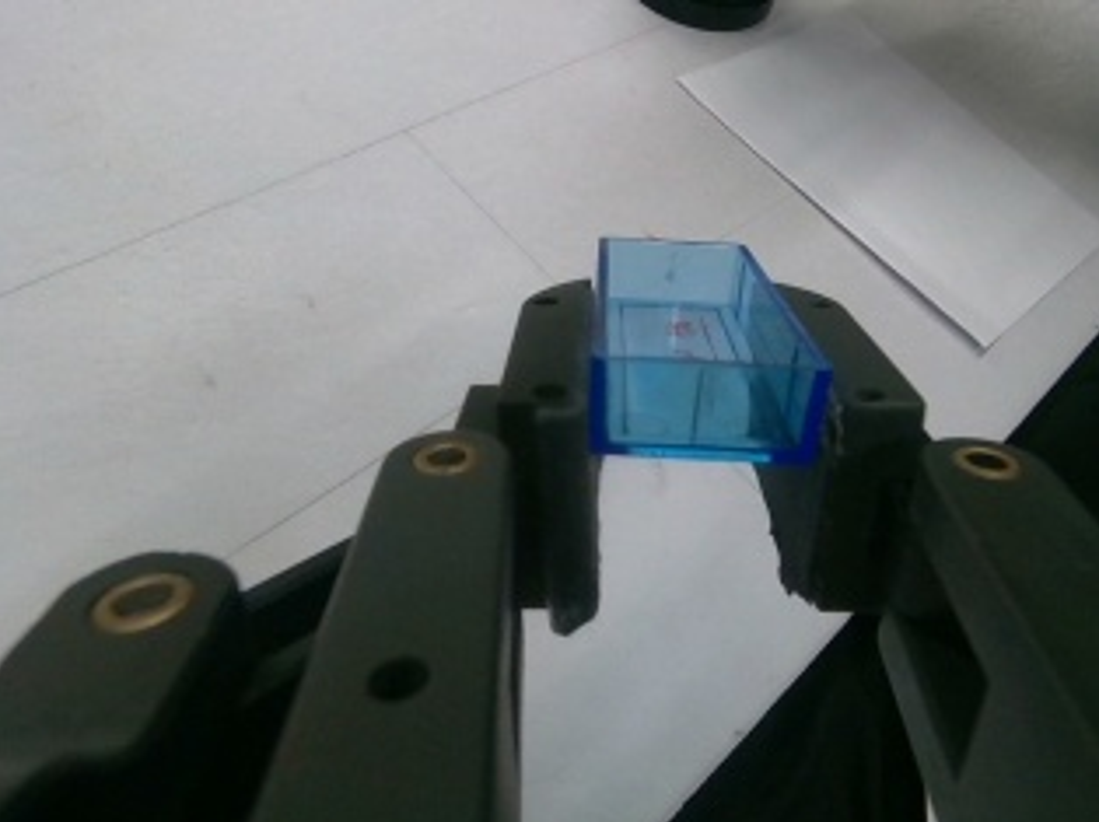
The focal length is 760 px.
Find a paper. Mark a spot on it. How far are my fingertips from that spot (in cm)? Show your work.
Where the fingertips would meet: at (656, 387), depth ≈ 10.8 cm
Paper: at (894, 159), depth ≈ 29.0 cm
Ahead = object depth - fingertip depth = 29.0 - 10.8 = 18.2 cm
Right of the fingertips ≈ 9.9 cm
Down from the fingertips ≈ -9.6 cm
Straight-line distance = √(ahead² + right² + down²) = √(18.2² + 9.9² + (-9.6)²) = 22.8 cm
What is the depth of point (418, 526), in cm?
6.9
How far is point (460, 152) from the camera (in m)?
0.245
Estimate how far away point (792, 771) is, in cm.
17.8
